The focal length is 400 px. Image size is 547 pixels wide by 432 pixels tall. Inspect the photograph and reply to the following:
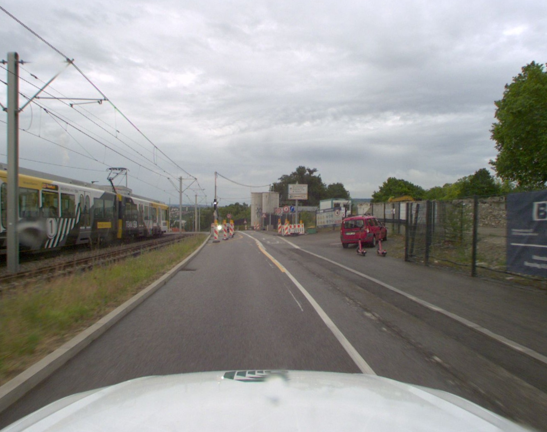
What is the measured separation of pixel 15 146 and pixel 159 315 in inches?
422

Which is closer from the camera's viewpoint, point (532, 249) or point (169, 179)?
point (532, 249)

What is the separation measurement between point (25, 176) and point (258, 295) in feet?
39.6

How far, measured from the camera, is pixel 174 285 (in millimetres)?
9624

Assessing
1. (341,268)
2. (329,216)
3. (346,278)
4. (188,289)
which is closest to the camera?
(188,289)

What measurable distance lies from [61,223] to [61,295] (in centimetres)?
1342

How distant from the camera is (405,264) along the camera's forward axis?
13774 millimetres

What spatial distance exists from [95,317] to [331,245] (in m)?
19.2

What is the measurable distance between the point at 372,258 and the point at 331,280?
595 cm

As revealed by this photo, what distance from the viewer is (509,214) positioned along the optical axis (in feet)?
30.5

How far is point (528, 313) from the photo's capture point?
658cm

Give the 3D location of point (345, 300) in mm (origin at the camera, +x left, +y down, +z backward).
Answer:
(-1395, 1641, -7852)

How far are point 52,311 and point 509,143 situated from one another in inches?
2444

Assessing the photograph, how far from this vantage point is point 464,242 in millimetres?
18886

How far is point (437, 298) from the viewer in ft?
25.7

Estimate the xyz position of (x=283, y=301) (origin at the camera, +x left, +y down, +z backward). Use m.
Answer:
(-0.18, 1.64, -7.74)

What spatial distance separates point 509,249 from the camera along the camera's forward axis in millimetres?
9234

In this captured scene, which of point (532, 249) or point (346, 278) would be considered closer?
point (532, 249)

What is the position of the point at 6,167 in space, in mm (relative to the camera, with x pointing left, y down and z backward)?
(10051, -1789, -14375)

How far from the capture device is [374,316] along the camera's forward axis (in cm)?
654

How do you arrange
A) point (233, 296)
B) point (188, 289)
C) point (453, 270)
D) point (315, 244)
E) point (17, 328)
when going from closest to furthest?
point (17, 328) → point (233, 296) → point (188, 289) → point (453, 270) → point (315, 244)

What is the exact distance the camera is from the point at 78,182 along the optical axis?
67.7ft

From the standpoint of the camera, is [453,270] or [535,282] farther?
[453,270]
